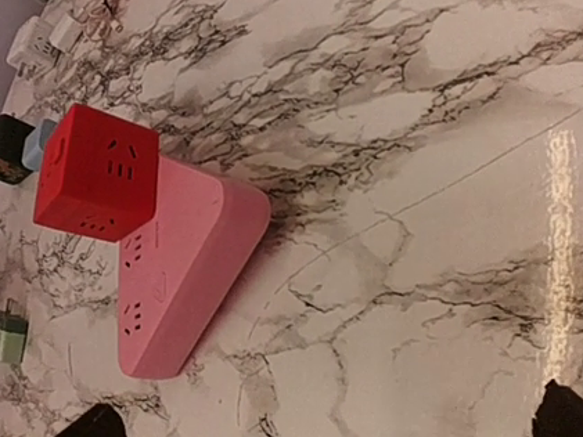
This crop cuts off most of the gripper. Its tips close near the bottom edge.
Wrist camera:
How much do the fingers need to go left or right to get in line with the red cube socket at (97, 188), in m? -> Just about 0.120 m to the left.
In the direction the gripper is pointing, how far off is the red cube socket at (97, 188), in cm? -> 15.7 cm or so.
